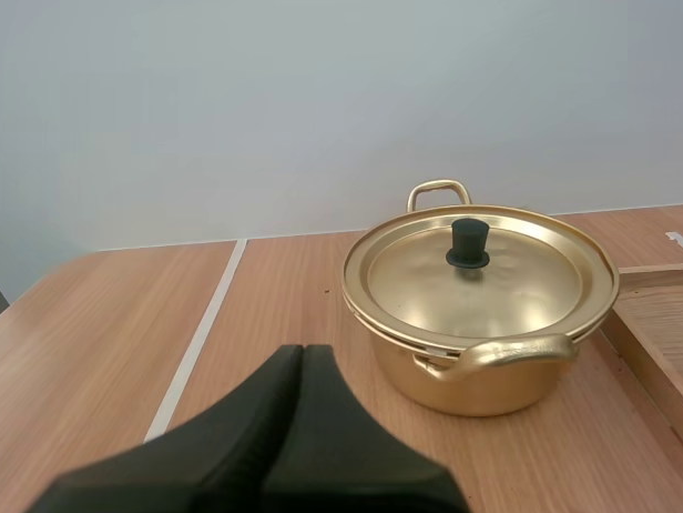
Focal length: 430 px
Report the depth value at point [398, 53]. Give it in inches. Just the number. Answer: 15.8
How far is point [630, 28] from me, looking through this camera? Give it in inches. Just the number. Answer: 15.1
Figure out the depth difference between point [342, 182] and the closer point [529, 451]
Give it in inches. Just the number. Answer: 9.1
